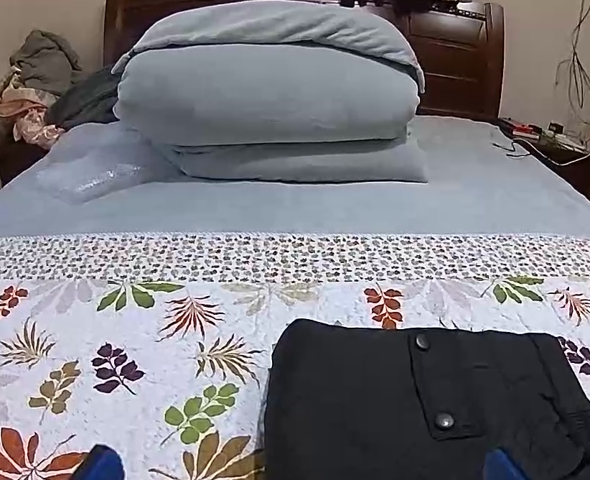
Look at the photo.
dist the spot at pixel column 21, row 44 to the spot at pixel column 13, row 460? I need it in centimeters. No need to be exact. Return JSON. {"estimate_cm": 216}
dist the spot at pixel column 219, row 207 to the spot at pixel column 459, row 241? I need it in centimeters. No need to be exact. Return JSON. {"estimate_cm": 49}
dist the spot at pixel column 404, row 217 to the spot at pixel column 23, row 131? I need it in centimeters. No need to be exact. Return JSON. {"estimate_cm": 163}
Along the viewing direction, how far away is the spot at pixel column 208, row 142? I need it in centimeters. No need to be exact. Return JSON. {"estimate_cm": 103}
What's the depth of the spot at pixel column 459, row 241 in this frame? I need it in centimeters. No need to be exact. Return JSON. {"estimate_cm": 80}
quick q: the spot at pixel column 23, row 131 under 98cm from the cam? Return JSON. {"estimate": false}
